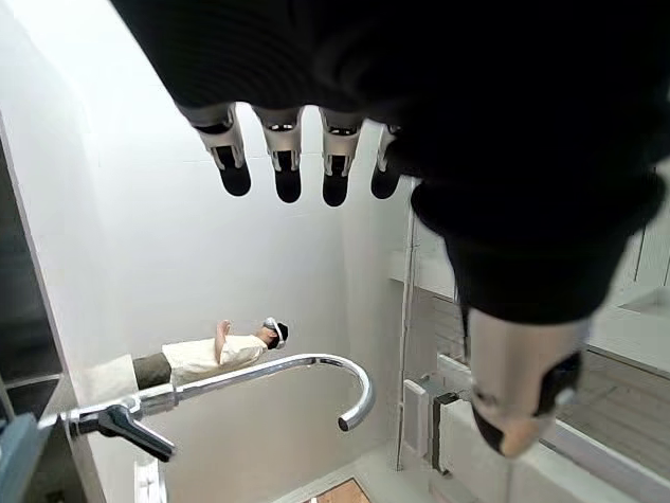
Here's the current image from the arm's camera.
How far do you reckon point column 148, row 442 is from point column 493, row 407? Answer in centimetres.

About 43.2cm.

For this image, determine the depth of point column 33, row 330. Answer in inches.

About 15.2in.

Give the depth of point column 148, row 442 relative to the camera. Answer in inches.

About 15.0in.

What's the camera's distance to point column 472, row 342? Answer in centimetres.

About 8.6cm.

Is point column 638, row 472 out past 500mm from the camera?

Yes.

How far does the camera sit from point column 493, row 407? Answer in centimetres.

About 9.5cm.

